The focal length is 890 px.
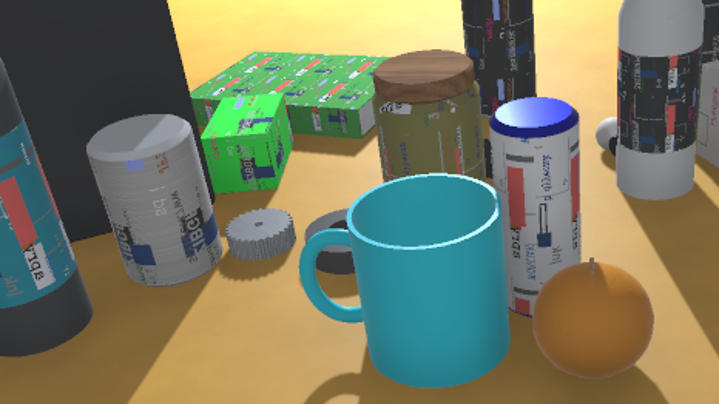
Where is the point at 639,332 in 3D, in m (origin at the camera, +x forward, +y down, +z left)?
(0.480, 0.071, -0.154)

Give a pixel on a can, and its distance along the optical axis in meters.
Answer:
(156, 198), 0.636 meters

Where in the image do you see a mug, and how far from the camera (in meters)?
(428, 289), 0.491 meters

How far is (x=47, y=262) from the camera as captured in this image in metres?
0.603

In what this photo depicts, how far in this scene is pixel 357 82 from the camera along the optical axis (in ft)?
3.003

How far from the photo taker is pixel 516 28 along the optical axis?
818 mm

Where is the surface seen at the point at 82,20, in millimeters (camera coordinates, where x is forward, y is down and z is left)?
(657, -127, 195)

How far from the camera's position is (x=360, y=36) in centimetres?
114.9

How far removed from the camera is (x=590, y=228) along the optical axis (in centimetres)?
65.9

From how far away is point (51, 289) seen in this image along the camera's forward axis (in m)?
0.609

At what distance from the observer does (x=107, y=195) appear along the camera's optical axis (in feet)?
2.111

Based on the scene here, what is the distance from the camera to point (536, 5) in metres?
1.167
